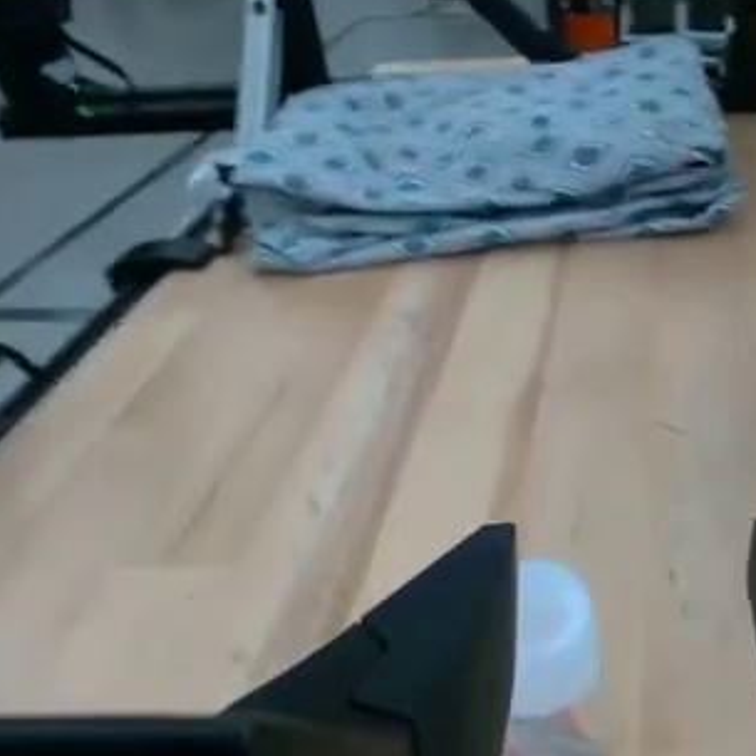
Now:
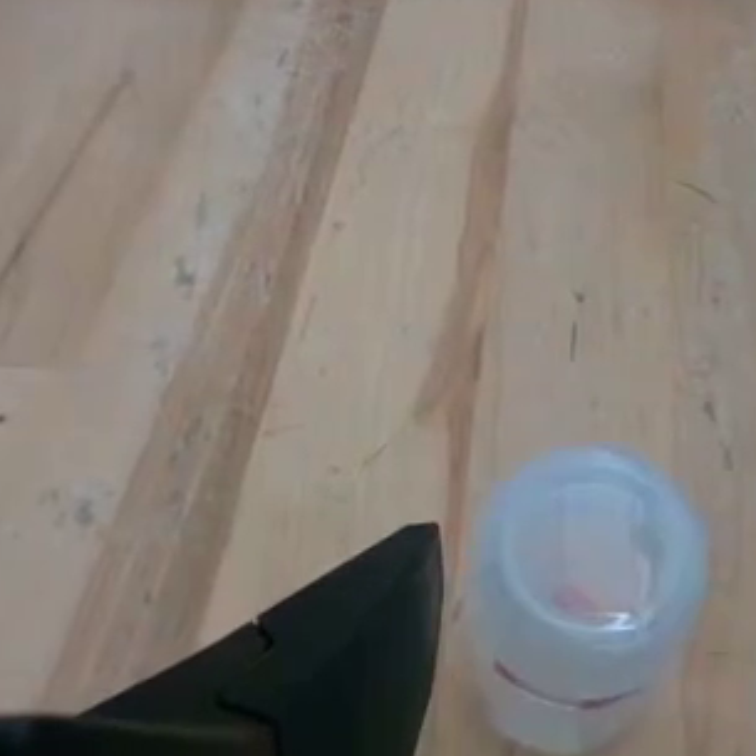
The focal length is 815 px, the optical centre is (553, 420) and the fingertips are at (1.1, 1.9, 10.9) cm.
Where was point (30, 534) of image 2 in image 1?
[207, 669]
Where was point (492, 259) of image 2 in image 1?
[521, 482]
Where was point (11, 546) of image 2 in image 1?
[195, 676]
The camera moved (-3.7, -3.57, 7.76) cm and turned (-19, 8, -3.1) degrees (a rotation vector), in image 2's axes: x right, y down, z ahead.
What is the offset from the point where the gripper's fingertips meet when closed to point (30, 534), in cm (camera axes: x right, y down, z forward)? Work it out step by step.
Same point in image 1: (207, 669)
Lens distortion: small
Corrected for the turn = (207, 669) rotated by (19, -8, 3.1) degrees = (75, 376)
Disparity in y = 376 - 534 = -158 px
Pixels from centre = 376 - 420 = -44 px
Depth = (focal length · move down - pixels from centre · move ahead) / disparity = (815 · (-3.57) - (-44) · 7.76) / (-158) = (-2909.55 - (-341.44)) / (-158) = -2568.11 / (-158) = 16.3 cm
Right of the camera = (x - centre x) · depth / focal length = (30 - 553) · 16.3 / 815 = -10.5 cm
Down from the camera = (y - centre y) · depth / focal length = (534 - 420) · 16.3 / 815 = 2.3 cm
From the fingertips = (right, down, depth) - fingertips = (-10.5, 2.3, 16.3) - (1.1, 1.9, 10.9) = (-11.6, 0.4, 5.4) cm
Between the fingers? no
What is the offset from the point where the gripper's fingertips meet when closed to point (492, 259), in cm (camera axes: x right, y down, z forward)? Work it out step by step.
Same point in image 1: (521, 482)
Lens distortion: small
Corrected for the turn = (521, 482) rotated by (19, -8, 3.1) degrees = (406, 200)
Disparity in x = 406 - 492 = -86 px
Pixels from centre = 406 - 553 = -147 px
Depth = (focal length · move right - pixels from centre · move ahead) / disparity = (815 · (-3.7) - (-147) · 7.76) / (-86) = (-3015.5 - (-1140.72)) / (-86) = -1874.78 / (-86) = 21.8 cm
Right of the camera = (x - centre x) · depth / focal length = (492 - 553) · 21.8 / 815 = -1.6 cm
Down from the camera = (y - centre y) · depth / focal length = (259 - 420) · 21.8 / 815 = -4.3 cm
From the fingertips = (right, down, depth) - fingertips = (-1.6, -4.3, 21.8) - (1.1, 1.9, 10.9) = (-2.7, -6.2, 10.9) cm
Between the fingers? no
